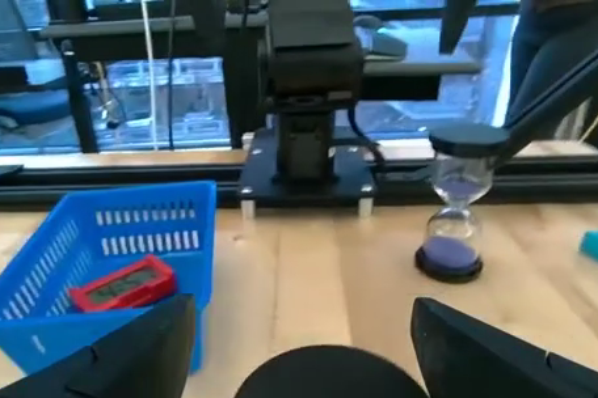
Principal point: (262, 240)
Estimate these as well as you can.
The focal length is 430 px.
(1) Give the vector from the gripper fingertips to the red tag in m, in the camera frame with x right, y down, z forward.
Solution: (-0.104, 0.011, 0.175)
